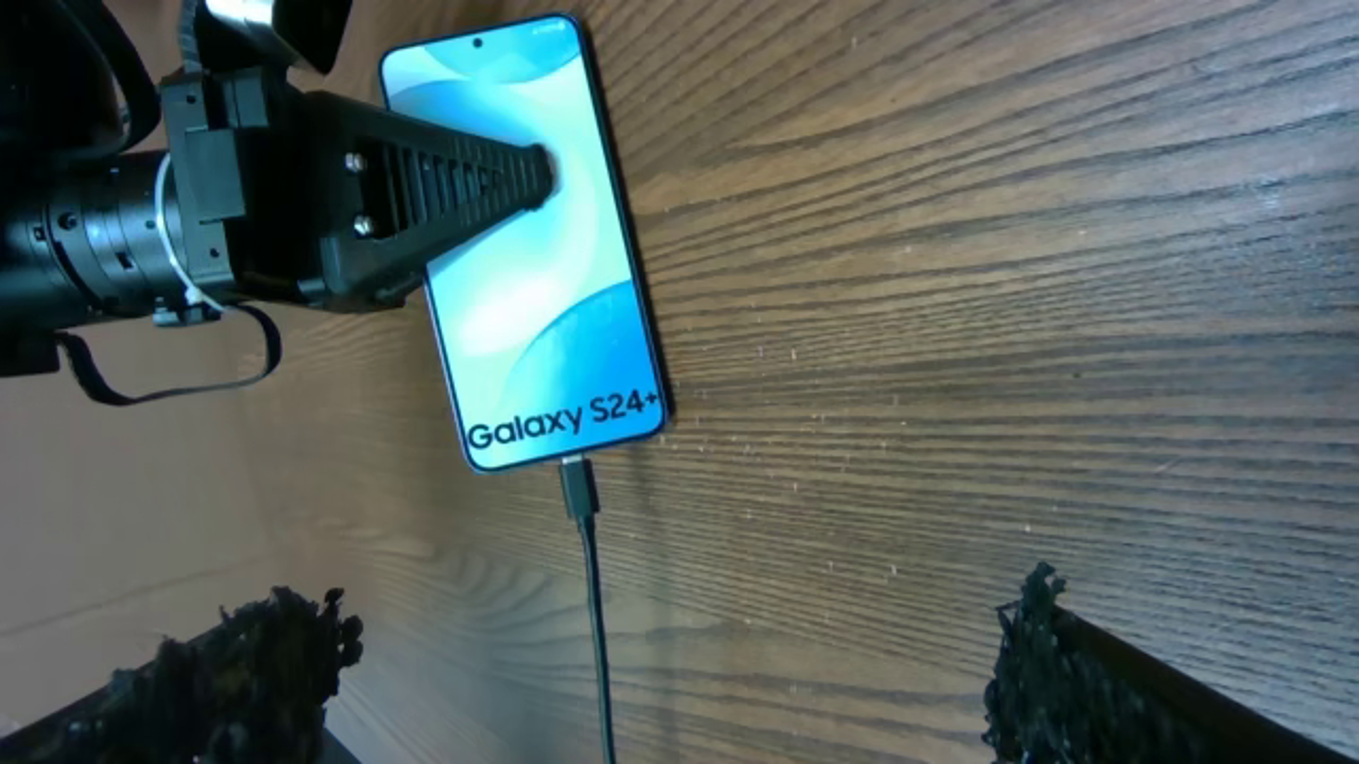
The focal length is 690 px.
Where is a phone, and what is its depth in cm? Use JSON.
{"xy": [536, 289], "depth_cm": 25.0}
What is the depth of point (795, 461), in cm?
22.1
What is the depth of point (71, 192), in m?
0.221
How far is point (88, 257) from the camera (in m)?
0.223
